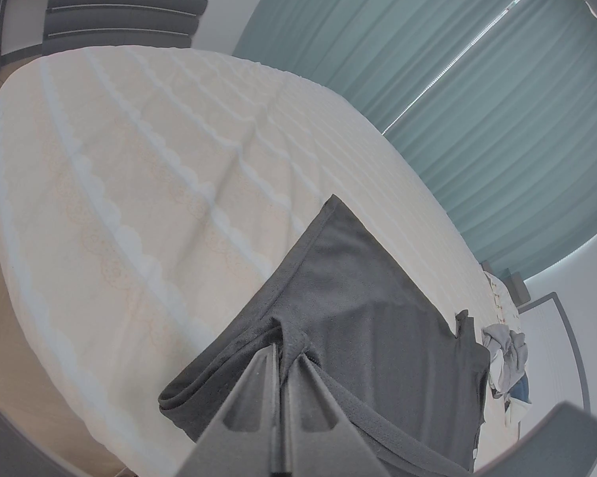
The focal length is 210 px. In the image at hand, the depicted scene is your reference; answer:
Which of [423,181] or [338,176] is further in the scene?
[423,181]

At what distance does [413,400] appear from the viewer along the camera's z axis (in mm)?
183

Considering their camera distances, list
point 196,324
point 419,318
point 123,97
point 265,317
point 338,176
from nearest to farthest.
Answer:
point 196,324 < point 265,317 < point 123,97 < point 419,318 < point 338,176

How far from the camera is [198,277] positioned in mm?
133

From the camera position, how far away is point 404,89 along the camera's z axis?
1.187 m

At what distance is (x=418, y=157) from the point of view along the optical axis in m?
1.352

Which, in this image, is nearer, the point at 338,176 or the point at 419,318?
the point at 419,318

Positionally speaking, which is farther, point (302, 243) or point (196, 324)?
point (302, 243)

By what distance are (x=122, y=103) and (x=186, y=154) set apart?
0.375 ft

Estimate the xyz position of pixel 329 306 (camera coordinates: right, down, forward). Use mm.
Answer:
(29, 61, 180)

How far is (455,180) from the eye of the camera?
50.28 inches

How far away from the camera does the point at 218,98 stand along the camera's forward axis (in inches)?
10.85

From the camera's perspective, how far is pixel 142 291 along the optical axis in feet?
0.342

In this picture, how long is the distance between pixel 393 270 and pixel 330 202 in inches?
5.26

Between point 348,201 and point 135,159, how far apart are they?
28.3 cm

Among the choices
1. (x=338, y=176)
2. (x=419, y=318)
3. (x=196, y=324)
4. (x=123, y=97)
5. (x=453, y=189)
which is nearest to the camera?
(x=196, y=324)

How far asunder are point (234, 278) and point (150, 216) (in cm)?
7.9

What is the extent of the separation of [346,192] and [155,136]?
27.9cm

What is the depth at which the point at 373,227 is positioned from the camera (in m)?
0.327

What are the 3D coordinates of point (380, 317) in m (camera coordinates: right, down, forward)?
(0.093, 0.088, 0.215)

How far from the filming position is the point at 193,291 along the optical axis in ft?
0.412

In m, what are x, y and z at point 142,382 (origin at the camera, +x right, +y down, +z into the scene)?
(-0.086, 0.081, 0.080)

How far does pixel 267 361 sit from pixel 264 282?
9.2 cm
